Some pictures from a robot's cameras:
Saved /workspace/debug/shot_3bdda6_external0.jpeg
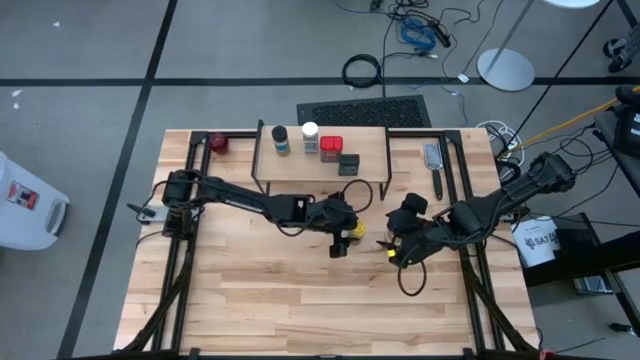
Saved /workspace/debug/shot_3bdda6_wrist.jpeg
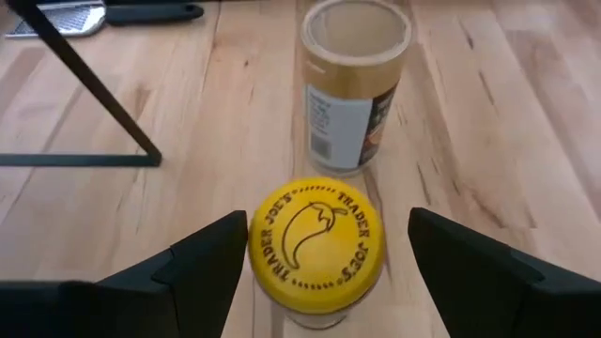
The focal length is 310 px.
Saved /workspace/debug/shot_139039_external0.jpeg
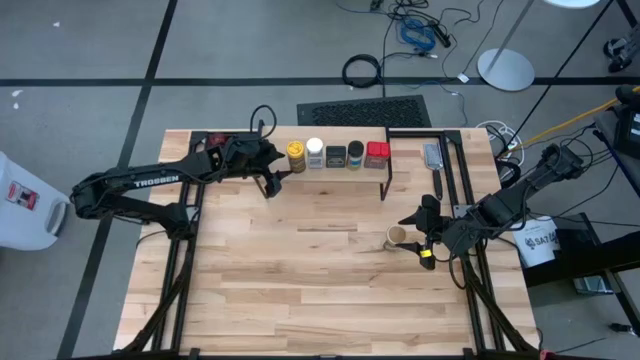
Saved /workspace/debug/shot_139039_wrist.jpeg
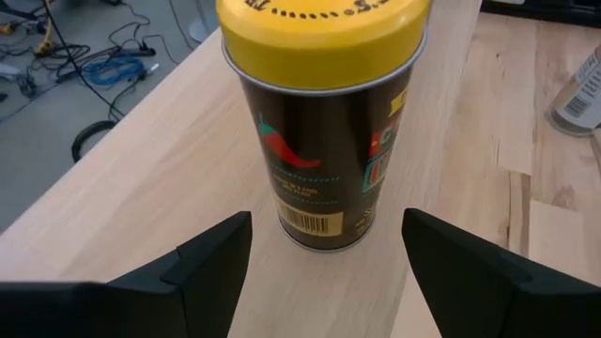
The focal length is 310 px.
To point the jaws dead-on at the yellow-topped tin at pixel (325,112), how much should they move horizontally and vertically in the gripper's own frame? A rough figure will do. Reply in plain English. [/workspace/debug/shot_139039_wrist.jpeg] Needs 0 centimeters left and 4 centimeters up to point at the yellow-topped tin at pixel (325,112).
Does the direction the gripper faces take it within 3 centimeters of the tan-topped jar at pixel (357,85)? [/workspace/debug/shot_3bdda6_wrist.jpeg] no
